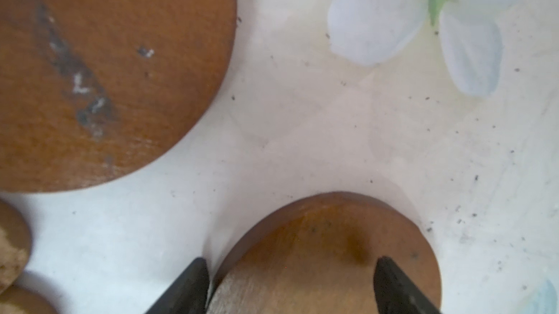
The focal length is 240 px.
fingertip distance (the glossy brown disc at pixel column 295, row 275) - 0.3 centimeters
